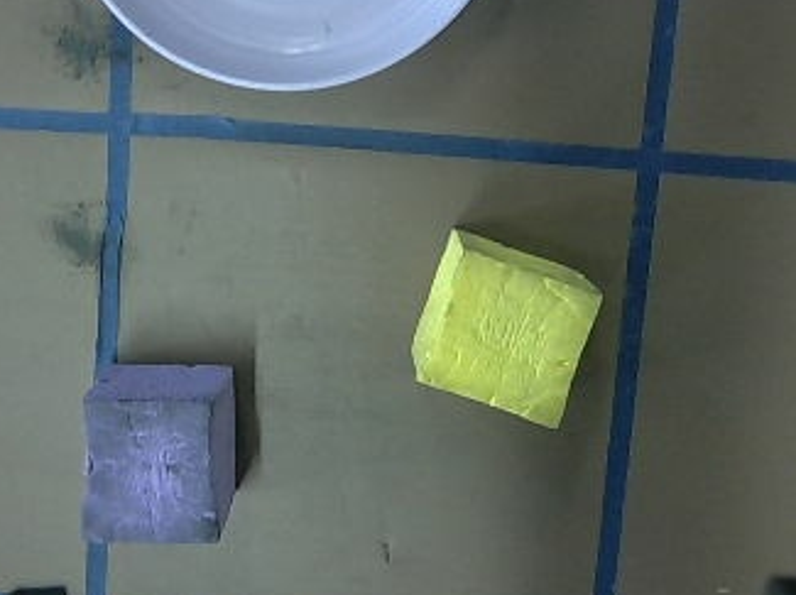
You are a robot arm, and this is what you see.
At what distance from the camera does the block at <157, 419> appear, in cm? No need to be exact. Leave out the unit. 48
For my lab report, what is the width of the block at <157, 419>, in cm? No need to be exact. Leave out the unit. 6
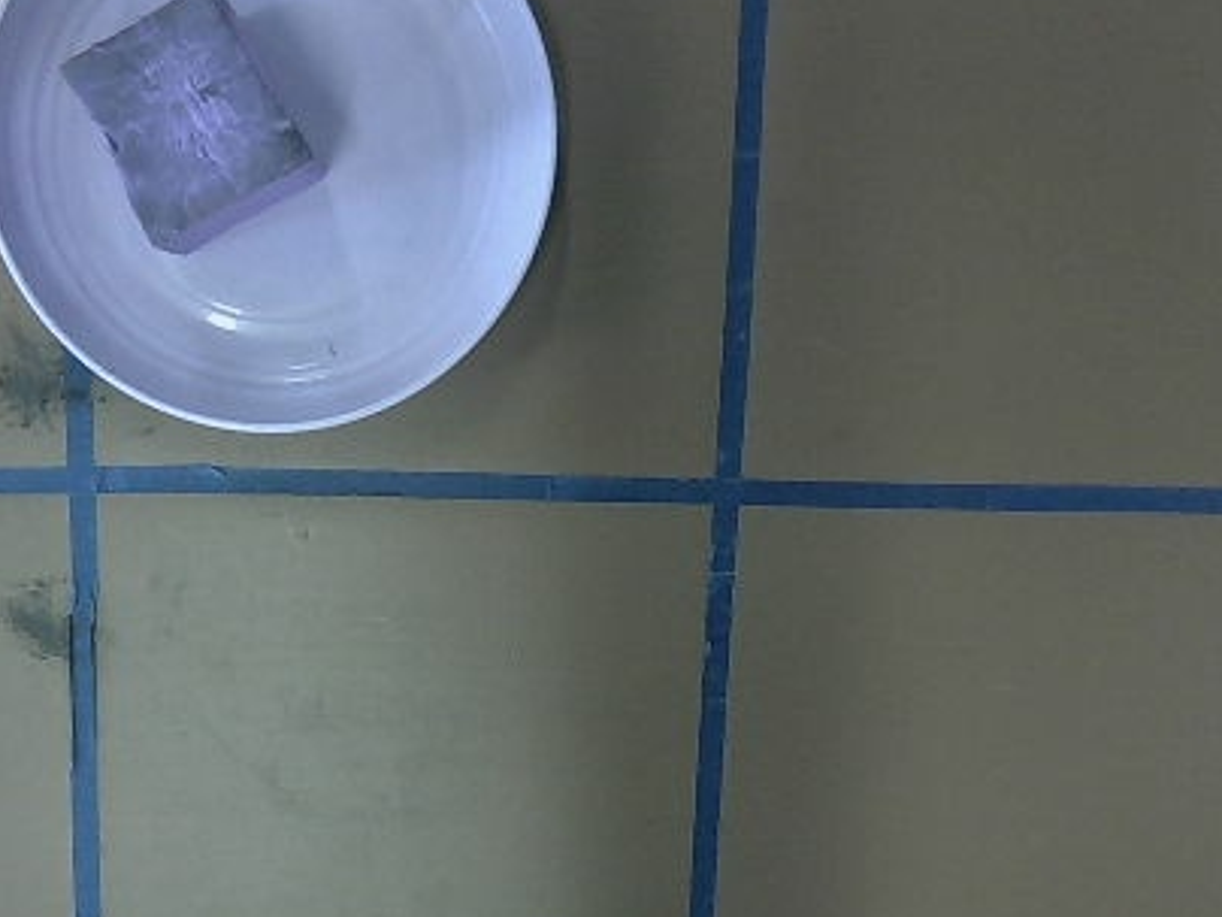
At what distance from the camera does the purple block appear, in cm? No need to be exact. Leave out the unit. 44
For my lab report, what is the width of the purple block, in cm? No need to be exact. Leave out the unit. 5
